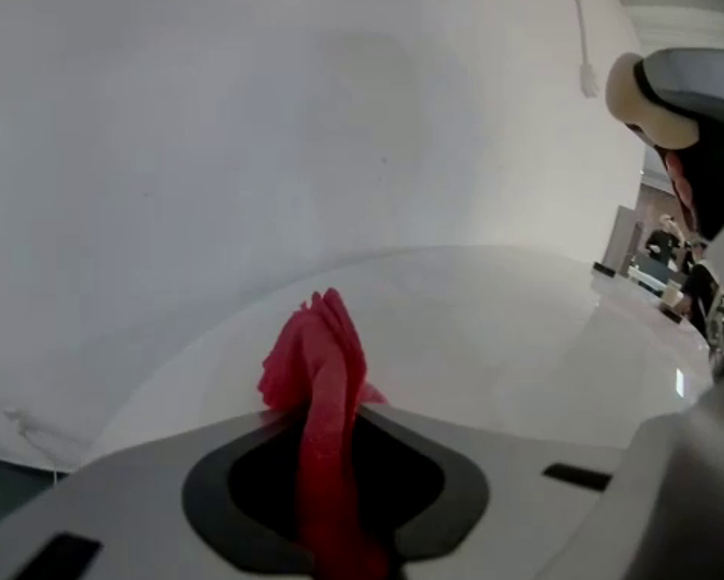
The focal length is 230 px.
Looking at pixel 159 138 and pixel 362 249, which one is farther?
pixel 362 249

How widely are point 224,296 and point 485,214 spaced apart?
20.36 inches

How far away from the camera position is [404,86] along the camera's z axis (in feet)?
0.91

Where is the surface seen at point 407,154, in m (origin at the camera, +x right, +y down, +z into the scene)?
(0.075, -0.208, 0.330)

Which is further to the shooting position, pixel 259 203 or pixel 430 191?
pixel 430 191

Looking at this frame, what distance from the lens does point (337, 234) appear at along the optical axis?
1.112 feet

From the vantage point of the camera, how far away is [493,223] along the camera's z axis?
18.84 inches

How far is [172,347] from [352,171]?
39.8 centimetres

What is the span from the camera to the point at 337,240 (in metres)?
0.34

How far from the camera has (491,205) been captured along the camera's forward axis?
0.45 metres

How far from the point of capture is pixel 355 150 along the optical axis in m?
0.29

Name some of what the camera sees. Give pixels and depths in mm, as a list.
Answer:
- cloth (320, 362): 95 mm

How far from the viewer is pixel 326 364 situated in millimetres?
94

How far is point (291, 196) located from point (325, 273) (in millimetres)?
124

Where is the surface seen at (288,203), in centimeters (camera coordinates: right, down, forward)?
(-9.6, -11.7, 28.8)

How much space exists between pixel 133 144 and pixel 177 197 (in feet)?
0.29

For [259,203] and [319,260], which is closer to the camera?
[259,203]

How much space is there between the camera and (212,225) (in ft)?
0.83
